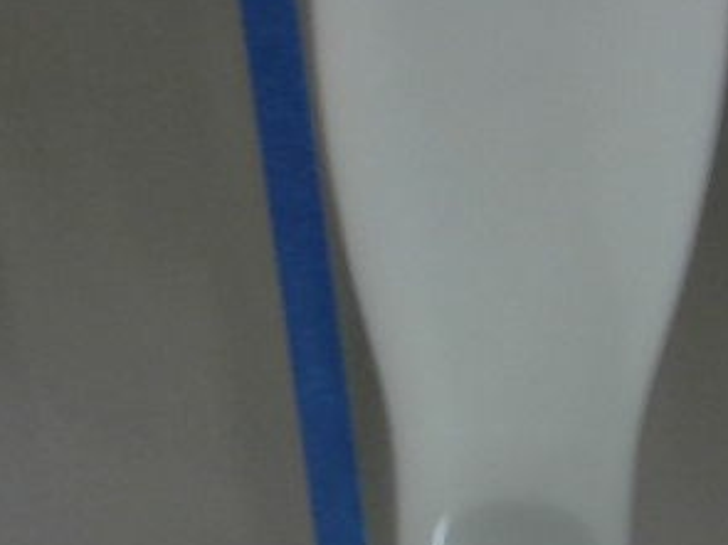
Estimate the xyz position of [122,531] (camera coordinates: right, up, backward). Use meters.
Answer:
(-0.047, -0.051, -0.226)

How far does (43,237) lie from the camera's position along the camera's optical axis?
212 mm

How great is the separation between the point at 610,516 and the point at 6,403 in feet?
0.427

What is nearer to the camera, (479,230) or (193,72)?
(479,230)

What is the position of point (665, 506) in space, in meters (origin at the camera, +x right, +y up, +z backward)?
(0.052, -0.041, -0.198)

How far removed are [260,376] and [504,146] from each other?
3.44 inches

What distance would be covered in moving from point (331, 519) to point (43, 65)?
9.8 cm

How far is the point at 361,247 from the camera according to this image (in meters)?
0.143

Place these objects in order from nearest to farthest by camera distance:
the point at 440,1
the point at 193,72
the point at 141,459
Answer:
the point at 440,1 → the point at 193,72 → the point at 141,459

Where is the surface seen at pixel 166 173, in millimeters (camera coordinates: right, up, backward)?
(-35, 18, -203)

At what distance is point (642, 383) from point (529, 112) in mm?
37

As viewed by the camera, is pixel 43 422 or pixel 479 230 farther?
pixel 43 422

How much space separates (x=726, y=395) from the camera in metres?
0.190

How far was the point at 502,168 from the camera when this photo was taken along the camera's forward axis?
13.8 centimetres

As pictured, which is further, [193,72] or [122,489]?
[122,489]

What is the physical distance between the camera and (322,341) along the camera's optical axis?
0.673ft

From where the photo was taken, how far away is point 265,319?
0.206 m

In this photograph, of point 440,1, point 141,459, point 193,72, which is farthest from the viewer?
point 141,459

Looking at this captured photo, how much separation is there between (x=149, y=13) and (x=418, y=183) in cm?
7.8

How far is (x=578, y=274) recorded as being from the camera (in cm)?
13.9

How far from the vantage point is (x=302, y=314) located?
0.205m

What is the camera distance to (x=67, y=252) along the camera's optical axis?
21.2 centimetres

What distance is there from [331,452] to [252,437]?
1.5 centimetres
